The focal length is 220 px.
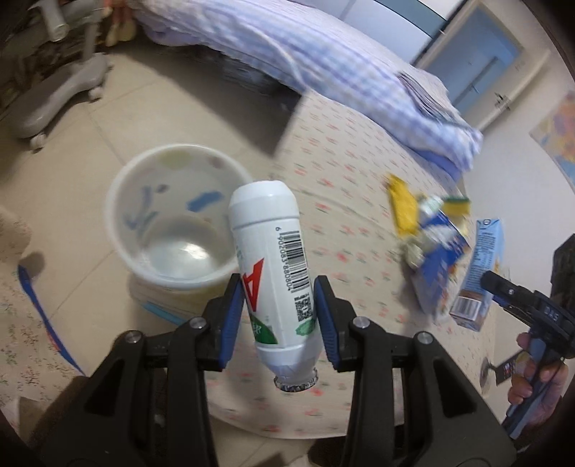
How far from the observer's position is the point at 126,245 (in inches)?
8.49

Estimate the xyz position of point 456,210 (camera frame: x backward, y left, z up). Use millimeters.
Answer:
(-320, -338, 30)

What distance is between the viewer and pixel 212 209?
0.364 m

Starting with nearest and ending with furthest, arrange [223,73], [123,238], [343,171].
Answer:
1. [123,238]
2. [343,171]
3. [223,73]

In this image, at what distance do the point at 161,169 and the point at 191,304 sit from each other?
226 mm

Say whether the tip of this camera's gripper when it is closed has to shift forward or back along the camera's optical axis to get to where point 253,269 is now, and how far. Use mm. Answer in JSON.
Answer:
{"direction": "back", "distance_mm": 31}

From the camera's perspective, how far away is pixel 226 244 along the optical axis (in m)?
0.378

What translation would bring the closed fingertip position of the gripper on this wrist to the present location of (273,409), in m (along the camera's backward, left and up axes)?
(-0.025, 0.005, -0.139)

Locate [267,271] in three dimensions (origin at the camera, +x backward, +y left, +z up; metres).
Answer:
(-0.097, 0.005, -0.020)

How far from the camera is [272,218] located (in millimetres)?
101

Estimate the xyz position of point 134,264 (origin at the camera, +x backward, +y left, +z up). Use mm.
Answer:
(-178, 139, -37)

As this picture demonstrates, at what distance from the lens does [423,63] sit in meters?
1.409

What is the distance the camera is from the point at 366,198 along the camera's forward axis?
0.318 m

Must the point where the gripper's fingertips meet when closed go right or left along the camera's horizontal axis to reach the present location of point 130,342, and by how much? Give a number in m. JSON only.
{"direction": "left", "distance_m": 0.053}

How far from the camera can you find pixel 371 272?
26.0 centimetres

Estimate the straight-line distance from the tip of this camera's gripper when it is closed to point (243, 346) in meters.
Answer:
0.098

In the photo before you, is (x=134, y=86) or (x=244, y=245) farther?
(x=134, y=86)

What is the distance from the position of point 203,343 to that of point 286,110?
0.972 metres

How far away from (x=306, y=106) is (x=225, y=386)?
0.465 metres

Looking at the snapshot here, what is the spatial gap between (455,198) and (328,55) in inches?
18.78

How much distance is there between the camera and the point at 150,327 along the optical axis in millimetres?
391

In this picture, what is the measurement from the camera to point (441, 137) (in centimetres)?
39.0

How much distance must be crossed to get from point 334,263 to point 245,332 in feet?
0.411

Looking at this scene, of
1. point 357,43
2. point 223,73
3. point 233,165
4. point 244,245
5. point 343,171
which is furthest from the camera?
point 223,73

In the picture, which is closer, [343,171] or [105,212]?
[105,212]

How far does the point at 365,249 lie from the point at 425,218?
6.68 inches

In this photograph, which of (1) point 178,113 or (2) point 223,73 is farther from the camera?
(2) point 223,73
